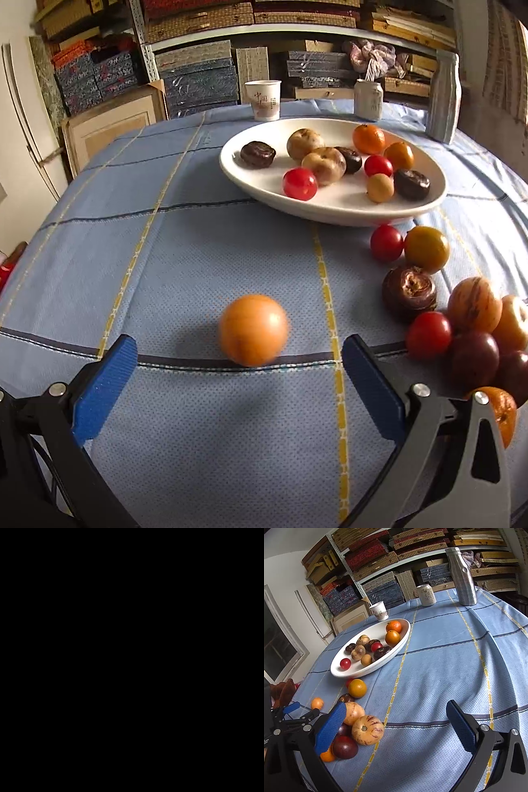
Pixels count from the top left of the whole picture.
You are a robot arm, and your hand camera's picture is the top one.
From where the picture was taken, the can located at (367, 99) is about 40.8 centimeters away.
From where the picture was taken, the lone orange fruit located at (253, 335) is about 12.1 centimeters away.
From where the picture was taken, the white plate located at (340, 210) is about 16.6 centimeters away.
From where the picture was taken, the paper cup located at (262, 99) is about 41.0 centimeters away.
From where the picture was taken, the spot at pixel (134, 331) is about 15.3 centimeters away.
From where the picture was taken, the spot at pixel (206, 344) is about 14.6 centimeters away.
